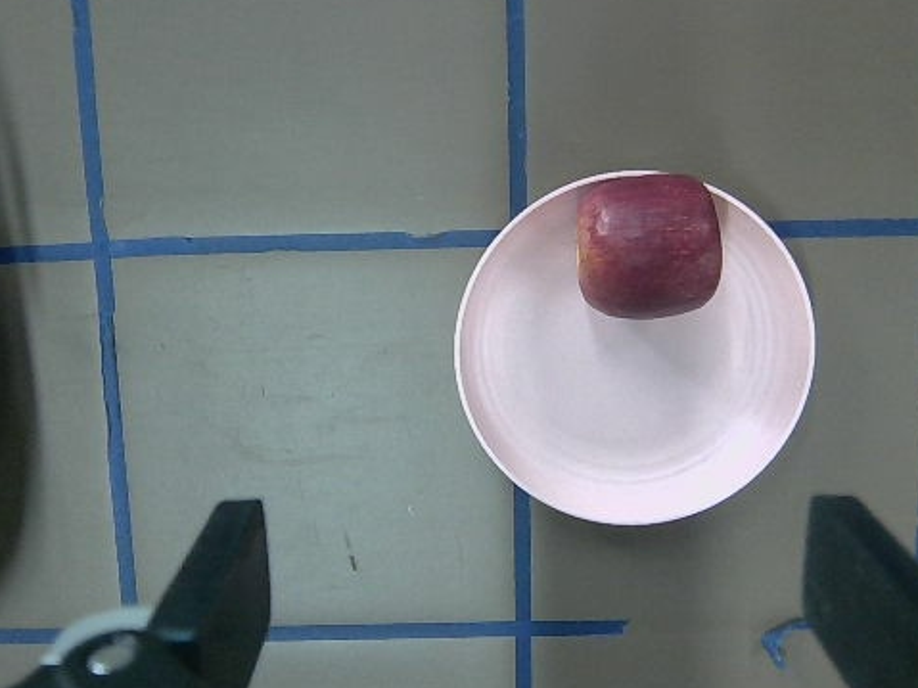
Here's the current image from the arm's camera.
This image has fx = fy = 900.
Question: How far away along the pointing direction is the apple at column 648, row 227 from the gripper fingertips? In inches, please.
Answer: 11.3 in more.

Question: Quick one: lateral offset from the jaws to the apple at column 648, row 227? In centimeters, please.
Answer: Maybe 6.9 cm to the right.

